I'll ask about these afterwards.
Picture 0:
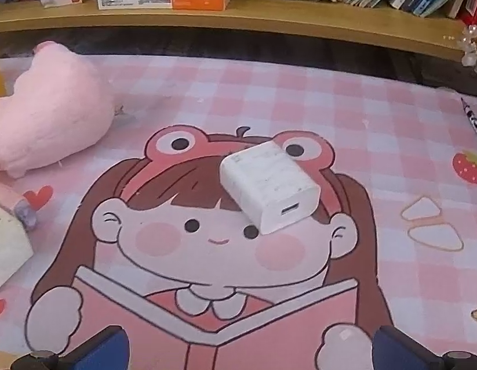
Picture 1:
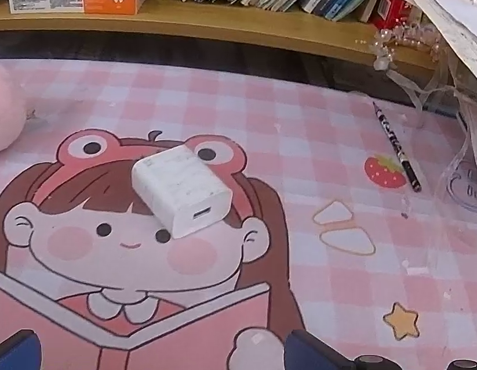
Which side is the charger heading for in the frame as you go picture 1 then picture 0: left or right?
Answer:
Right.
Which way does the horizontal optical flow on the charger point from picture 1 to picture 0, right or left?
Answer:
Right.
